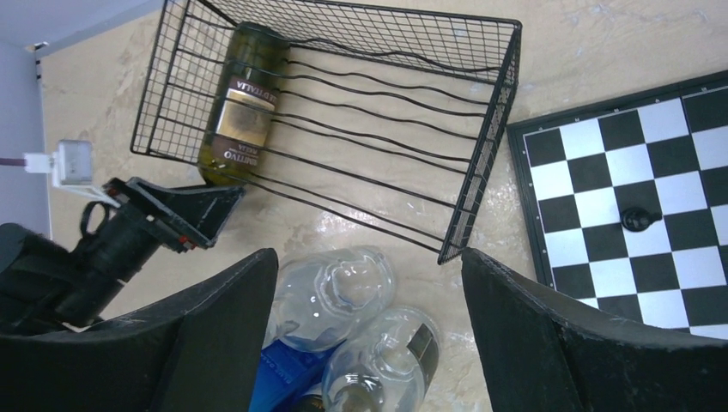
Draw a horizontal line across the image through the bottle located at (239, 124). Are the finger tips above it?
No

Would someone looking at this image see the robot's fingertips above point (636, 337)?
Yes

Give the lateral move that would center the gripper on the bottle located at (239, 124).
16.4 cm left

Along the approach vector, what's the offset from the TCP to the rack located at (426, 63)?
35.9 cm

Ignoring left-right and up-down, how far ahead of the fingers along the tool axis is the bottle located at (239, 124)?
32.0 cm

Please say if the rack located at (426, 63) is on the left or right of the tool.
Right

